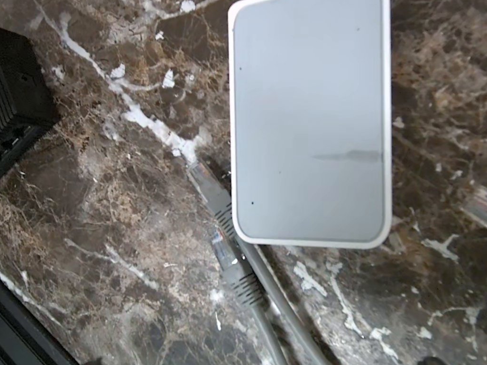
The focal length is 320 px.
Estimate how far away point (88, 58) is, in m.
0.209
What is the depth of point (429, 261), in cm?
14.0
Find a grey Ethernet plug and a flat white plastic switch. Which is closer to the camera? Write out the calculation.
Grey Ethernet plug: pixel (230, 264), depth ~ 16.6 cm
Flat white plastic switch: pixel (310, 110), depth ~ 13.7 cm
Comparison: 13.7 < 16.6
Closer: flat white plastic switch
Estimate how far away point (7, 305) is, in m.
0.247
